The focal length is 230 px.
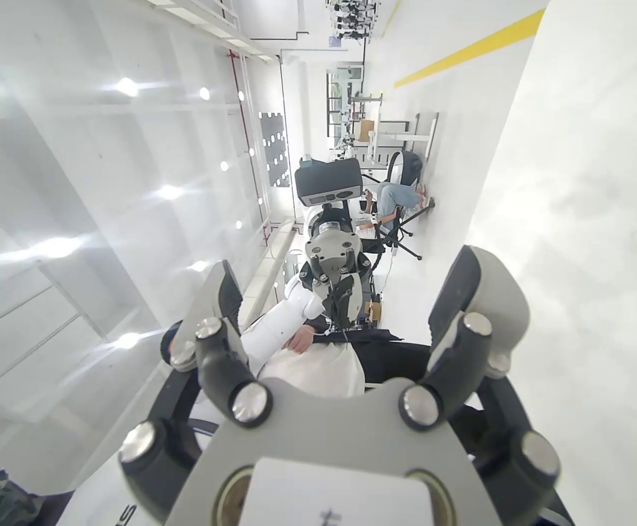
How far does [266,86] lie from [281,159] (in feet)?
6.446

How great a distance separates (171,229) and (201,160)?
1.829m

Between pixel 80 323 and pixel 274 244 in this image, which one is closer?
pixel 80 323

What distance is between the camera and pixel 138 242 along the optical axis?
4198 millimetres

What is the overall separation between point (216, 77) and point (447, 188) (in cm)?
660.0

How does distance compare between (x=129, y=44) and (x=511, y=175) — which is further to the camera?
(x=129, y=44)

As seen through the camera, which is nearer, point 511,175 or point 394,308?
point 511,175

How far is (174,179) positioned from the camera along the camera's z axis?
469.5 cm

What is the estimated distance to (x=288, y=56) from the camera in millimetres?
5713

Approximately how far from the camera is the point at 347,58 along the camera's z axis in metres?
5.436

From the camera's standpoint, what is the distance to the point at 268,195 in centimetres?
745.6

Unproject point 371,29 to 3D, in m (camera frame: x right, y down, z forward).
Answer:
(1.253, -5.465, 4.688)

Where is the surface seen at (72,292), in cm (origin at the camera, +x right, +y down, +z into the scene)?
(-354.3, 40.1, 363.0)

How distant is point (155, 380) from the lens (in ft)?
14.879

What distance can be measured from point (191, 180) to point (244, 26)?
4392 mm

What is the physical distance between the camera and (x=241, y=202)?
6448 millimetres

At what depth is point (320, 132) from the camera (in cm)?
645.1
